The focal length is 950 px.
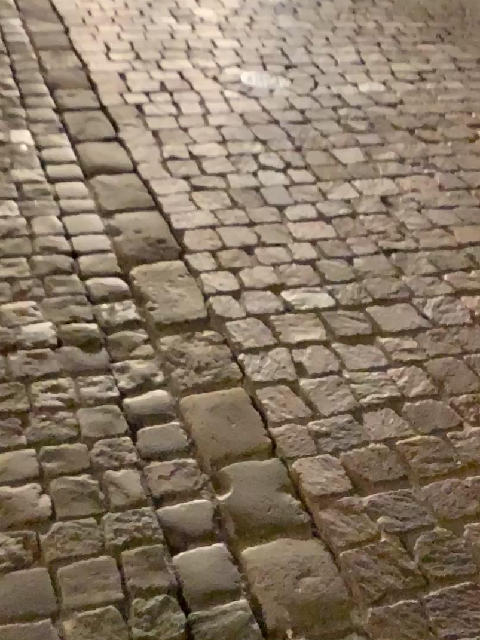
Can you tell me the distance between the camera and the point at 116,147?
283cm

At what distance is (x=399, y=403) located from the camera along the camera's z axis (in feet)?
6.41

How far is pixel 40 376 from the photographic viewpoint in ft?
6.30

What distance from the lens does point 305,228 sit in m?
2.51

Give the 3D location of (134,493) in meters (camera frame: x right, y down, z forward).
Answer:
(-0.19, 0.30, 1.70)

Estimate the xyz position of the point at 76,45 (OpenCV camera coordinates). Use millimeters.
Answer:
(-619, -1039, 3523)

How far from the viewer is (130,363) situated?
1990mm

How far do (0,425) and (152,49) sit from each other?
2.15 meters

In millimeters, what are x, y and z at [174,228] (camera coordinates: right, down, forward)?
(-169, -237, 2462)

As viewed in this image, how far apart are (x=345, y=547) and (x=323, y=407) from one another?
355 mm

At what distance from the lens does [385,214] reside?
8.55ft

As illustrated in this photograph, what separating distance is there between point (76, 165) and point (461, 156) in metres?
1.20

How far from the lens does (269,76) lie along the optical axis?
3.42 metres

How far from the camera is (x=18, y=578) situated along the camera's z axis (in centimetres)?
151

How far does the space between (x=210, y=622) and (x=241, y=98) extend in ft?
6.95

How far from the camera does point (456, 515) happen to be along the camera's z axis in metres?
1.71
